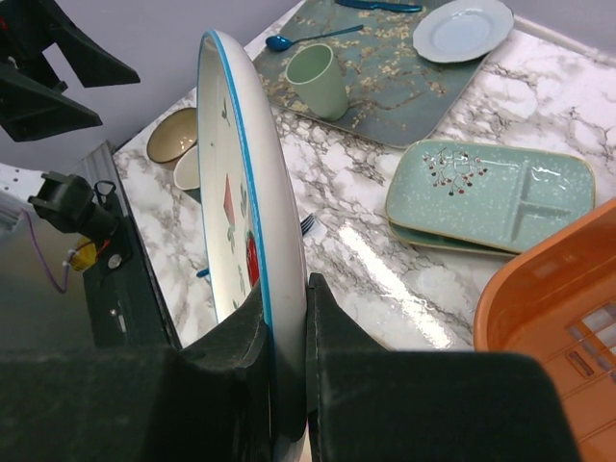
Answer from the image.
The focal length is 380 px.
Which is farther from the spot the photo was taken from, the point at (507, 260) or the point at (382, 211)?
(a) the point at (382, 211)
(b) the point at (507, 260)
(a)
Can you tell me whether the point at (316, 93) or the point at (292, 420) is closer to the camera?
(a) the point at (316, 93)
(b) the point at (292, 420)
(b)
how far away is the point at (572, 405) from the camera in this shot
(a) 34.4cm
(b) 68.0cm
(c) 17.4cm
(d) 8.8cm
(a)
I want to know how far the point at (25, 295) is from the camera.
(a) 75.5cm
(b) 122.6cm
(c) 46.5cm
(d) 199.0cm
(a)
